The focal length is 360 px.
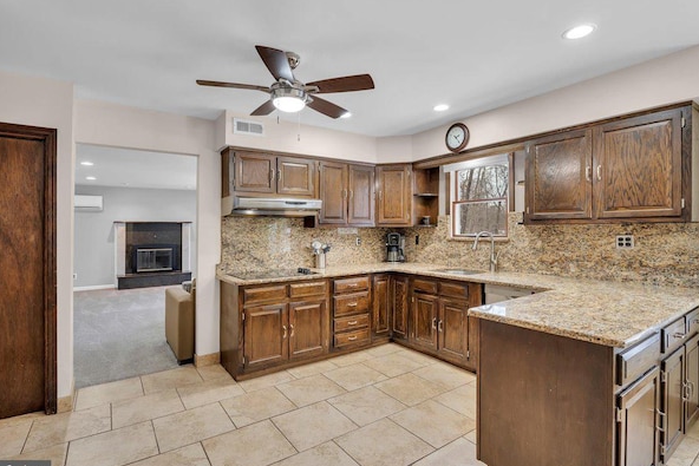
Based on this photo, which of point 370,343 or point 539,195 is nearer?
point 539,195

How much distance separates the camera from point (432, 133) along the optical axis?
4.25m

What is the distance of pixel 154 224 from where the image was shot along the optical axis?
9.23m

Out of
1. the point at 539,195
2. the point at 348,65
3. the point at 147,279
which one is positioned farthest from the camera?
the point at 147,279

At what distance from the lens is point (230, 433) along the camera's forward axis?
244 centimetres

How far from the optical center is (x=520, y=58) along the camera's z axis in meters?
2.55

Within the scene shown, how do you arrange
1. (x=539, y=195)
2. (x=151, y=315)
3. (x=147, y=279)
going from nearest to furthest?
(x=539, y=195), (x=151, y=315), (x=147, y=279)

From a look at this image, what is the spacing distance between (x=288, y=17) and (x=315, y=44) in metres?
0.32

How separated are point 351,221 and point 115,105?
2.64 m

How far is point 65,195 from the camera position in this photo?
2838mm

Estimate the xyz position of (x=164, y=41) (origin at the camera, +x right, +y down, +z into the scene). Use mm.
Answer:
(-1174, -1214, 2297)

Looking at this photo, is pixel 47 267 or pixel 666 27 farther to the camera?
pixel 47 267

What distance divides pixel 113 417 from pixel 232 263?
5.53 feet

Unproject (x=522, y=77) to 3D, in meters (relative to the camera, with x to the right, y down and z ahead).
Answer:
(1.36, -1.22, 2.86)

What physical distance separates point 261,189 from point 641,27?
316 cm

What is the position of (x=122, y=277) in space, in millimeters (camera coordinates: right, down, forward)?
(-5427, 1073, 8589)

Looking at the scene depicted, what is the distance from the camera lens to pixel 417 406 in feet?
9.23

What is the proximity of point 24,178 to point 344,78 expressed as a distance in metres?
2.53

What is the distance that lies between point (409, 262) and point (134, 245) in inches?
290

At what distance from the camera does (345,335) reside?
13.0 ft

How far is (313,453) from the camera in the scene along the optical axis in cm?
223

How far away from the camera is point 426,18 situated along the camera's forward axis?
209 cm
